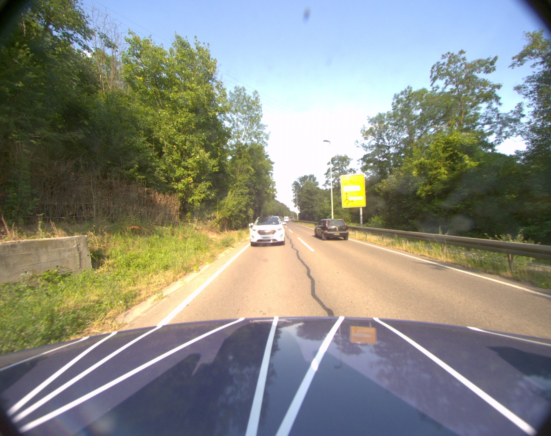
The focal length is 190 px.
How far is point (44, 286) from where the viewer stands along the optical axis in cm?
383

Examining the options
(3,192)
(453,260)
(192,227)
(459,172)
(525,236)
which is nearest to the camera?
(3,192)

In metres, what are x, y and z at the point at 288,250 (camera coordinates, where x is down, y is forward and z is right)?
(1.55, 9.83, 0.61)

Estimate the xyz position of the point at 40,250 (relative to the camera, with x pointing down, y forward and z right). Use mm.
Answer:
(593, 3858, -4708)

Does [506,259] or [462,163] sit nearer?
[506,259]

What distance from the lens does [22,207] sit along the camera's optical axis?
16.0ft

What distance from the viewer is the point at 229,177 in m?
24.4

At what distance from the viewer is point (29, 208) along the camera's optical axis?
16.5ft

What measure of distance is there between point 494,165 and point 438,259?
5.96 meters

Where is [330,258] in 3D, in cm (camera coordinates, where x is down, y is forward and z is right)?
(153, 766, 214)

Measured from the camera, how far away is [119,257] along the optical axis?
20.0 ft

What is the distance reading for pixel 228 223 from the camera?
738 inches

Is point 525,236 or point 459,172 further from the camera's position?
point 459,172

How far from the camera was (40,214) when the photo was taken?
536 cm

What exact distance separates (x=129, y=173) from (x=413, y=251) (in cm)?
1264

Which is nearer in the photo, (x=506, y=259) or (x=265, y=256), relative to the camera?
(x=506, y=259)

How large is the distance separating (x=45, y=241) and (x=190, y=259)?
13.0ft

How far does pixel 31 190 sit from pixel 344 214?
33.0m

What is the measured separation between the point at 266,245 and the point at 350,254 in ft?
16.4

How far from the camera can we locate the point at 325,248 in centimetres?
998

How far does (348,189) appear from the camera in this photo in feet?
66.1

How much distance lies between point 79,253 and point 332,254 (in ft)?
27.5

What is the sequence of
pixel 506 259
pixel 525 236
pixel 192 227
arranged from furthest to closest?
pixel 192 227, pixel 525 236, pixel 506 259
